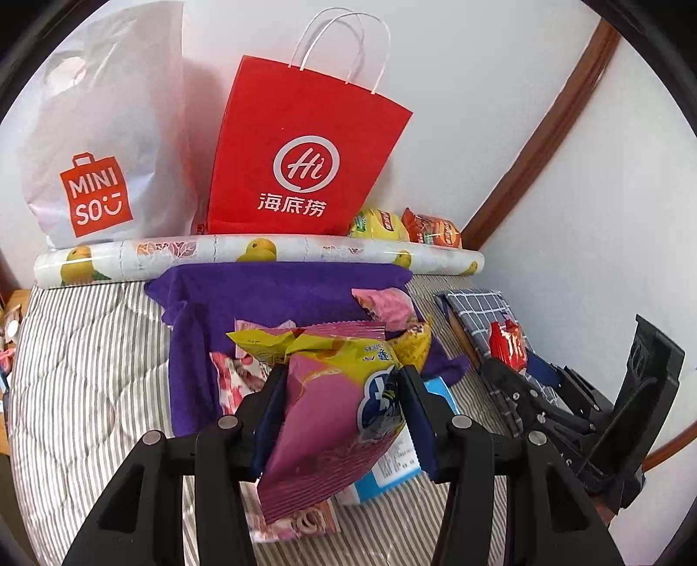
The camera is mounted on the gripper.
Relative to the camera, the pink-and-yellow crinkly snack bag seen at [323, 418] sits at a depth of 0.082 m.
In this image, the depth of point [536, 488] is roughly 0.042 m.
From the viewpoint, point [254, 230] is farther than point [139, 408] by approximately 0.169 m.
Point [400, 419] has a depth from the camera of 0.105 m.
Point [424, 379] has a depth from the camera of 0.330 m.
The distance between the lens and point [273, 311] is 0.327 m.
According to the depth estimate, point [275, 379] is 0.095 m from the camera.
